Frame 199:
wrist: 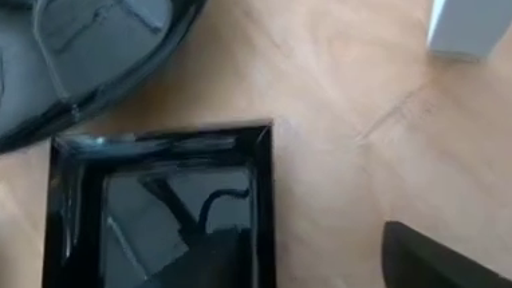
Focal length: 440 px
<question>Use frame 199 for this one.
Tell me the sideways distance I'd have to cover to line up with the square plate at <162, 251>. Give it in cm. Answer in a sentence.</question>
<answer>The horizontal offset in the image from the tool tip to the square plate at <162, 251> is 3.8cm to the left.</answer>
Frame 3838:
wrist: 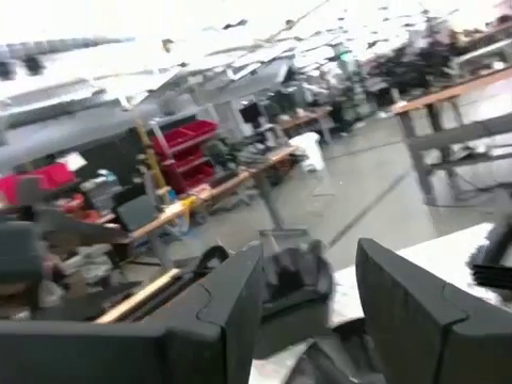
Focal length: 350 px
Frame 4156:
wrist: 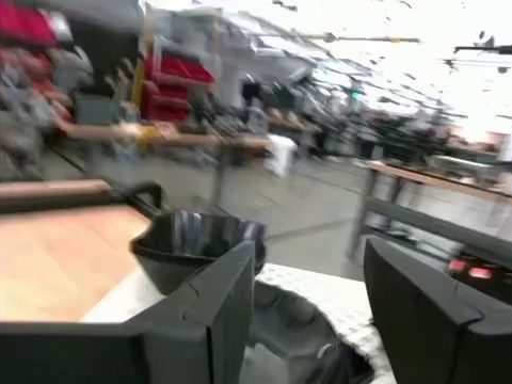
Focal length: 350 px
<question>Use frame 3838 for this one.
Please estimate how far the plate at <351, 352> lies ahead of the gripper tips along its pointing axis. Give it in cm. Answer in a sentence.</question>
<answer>Along the gripper's pointing direction, the plate at <351, 352> lies ahead of the fingertips by 6.1cm.</answer>
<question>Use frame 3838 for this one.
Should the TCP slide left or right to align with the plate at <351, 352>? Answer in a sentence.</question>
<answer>Aligning the TCP with the plate at <351, 352> requires a shift to the right.</answer>
